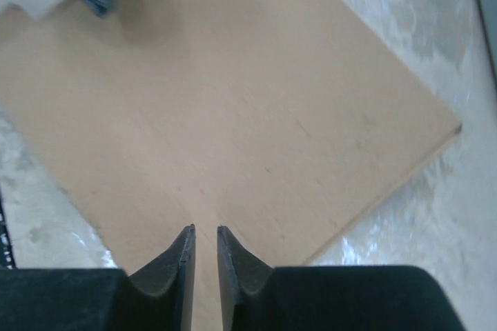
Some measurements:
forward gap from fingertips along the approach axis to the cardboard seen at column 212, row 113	0.090 m
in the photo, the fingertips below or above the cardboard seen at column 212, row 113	below
